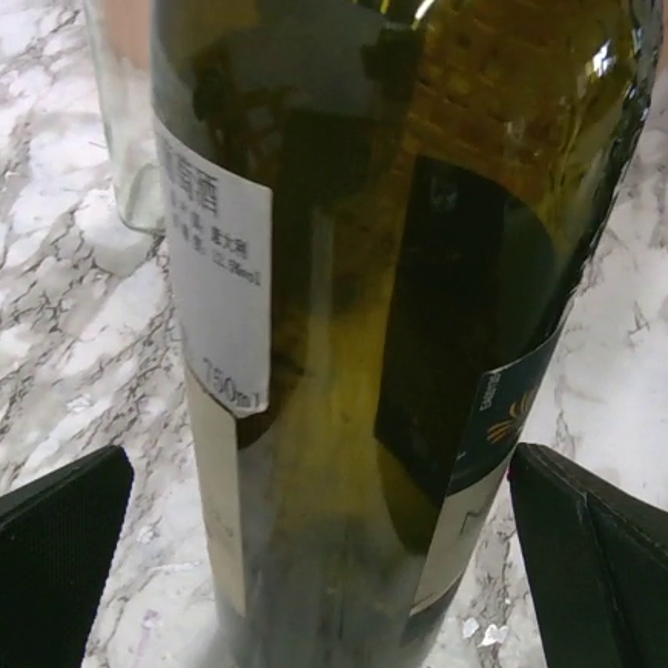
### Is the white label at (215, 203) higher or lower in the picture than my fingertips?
higher

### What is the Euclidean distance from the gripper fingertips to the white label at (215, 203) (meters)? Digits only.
0.074

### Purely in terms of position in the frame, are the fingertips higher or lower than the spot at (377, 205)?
lower

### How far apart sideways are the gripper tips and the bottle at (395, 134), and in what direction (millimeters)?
12 to the right

